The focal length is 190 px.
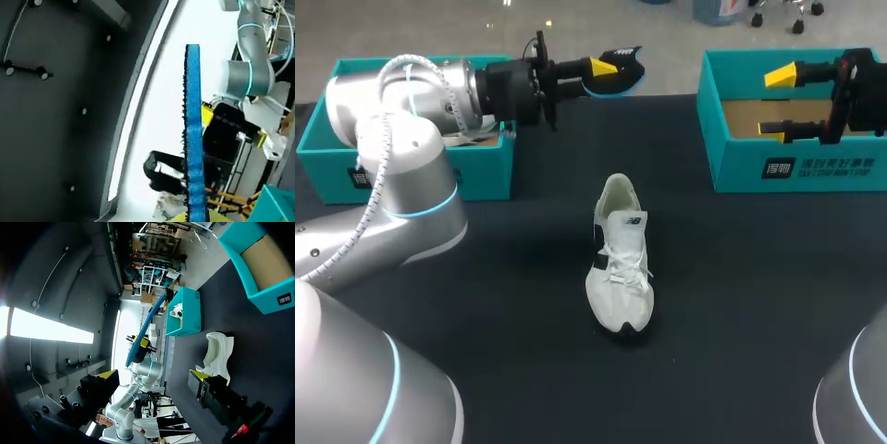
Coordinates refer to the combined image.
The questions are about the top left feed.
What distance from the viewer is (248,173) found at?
8.938ft

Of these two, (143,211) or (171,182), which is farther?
(143,211)

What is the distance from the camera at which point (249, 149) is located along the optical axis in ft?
9.03

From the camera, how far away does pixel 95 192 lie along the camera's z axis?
3.35 metres

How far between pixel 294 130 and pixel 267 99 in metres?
2.29

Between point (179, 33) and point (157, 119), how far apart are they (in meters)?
1.59

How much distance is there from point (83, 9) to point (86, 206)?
11.196 ft

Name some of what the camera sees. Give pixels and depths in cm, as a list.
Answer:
- insole [194, 186]: 6.9 cm

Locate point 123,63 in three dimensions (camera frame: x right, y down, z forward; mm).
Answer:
(-444, -809, 3278)

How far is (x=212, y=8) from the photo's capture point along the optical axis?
3.07 m

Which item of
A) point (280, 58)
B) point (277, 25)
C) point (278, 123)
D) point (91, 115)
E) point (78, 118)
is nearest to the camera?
point (280, 58)

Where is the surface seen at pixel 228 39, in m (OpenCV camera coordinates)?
(1.290, -1.266, 2.928)

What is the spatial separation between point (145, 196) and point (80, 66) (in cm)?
254.7

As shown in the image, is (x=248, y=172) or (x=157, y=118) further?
(x=157, y=118)

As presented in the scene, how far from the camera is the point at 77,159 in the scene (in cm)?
342.7

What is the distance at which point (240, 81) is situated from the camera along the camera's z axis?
44.4 cm

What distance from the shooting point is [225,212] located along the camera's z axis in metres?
2.53

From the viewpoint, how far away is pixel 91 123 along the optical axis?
3461mm
